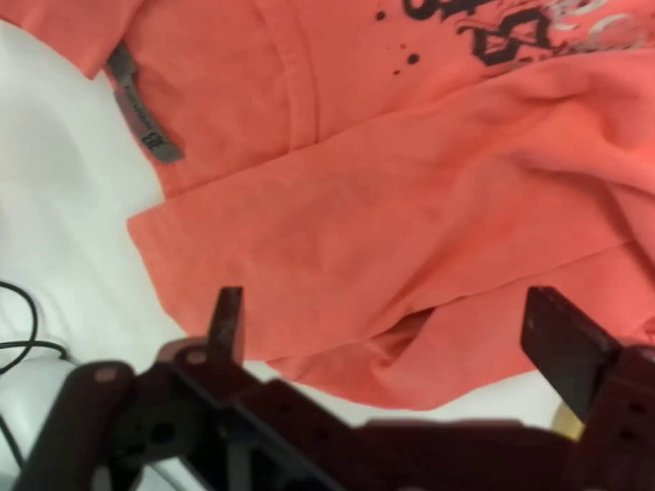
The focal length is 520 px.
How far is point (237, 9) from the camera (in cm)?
23.4
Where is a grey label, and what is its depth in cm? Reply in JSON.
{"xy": [145, 127], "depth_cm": 26.0}
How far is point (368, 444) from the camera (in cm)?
8.0
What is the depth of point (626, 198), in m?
0.213
